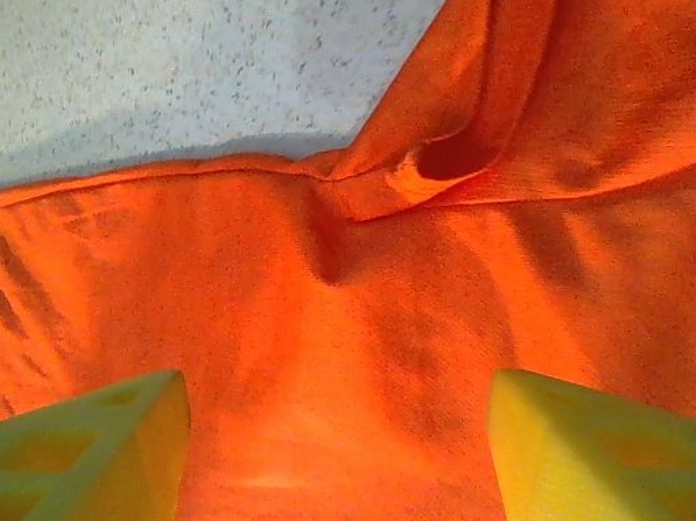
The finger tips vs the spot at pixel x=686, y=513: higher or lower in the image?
higher

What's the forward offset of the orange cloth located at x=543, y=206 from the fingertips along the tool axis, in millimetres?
101 millimetres

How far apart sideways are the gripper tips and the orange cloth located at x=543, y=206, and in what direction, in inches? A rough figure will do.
right: 3 inches

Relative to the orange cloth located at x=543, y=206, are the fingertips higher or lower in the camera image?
lower

